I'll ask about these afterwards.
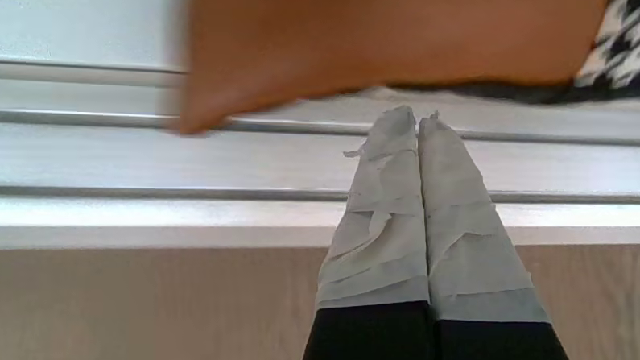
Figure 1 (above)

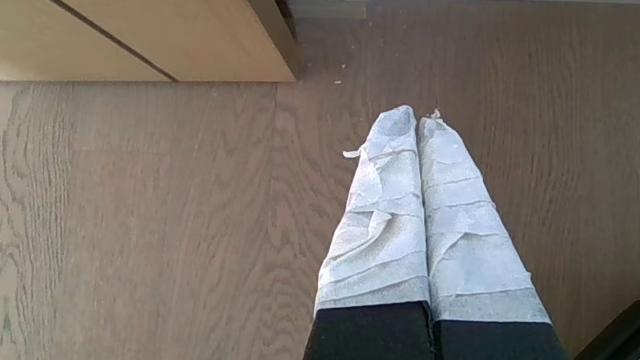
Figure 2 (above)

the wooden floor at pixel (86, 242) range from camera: 68.4 cm.
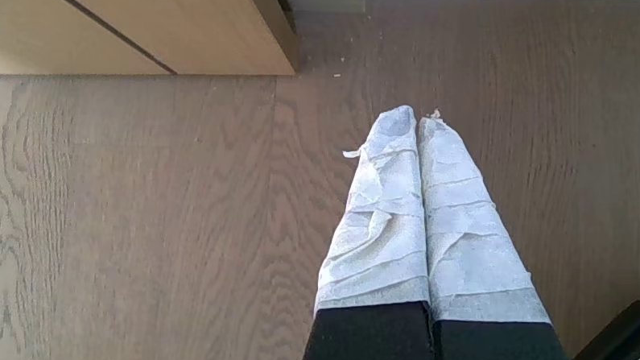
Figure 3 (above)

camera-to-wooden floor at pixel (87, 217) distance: 68.6 cm.
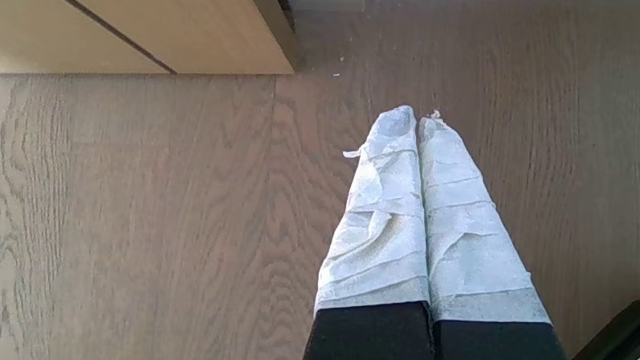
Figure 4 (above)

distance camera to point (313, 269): 65.5 cm.
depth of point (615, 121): 63.1 cm.
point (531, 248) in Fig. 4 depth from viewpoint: 63.0 cm.
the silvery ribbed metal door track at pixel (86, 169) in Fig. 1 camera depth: 31.3 cm.
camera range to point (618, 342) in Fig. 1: 44.0 cm.
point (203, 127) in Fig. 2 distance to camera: 68.1 cm.
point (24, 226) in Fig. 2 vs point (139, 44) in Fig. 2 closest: Point (139, 44) in Fig. 2.
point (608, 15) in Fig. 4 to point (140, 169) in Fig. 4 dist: 63.6 cm.
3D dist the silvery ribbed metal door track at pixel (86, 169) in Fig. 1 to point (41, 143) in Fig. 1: 2.9 cm.
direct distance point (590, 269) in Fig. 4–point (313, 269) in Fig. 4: 34.0 cm.
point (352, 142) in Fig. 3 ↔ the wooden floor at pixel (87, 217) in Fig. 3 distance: 34.7 cm.
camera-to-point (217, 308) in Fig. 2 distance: 66.1 cm.
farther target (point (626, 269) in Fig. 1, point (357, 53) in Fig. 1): Point (626, 269) in Fig. 1.
